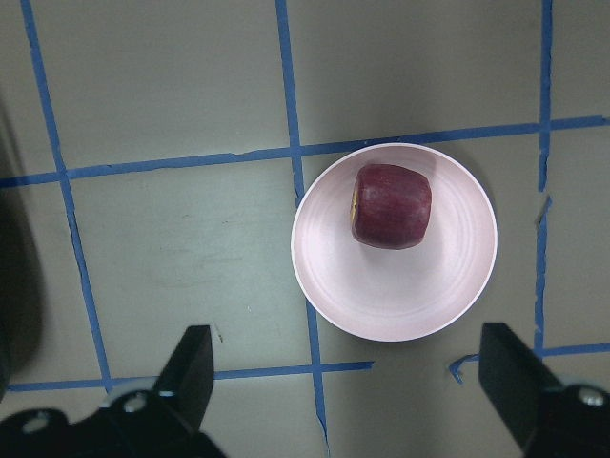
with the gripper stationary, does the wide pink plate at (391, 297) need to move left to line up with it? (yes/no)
yes
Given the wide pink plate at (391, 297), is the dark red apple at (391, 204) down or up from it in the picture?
up
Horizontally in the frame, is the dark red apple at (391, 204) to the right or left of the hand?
right
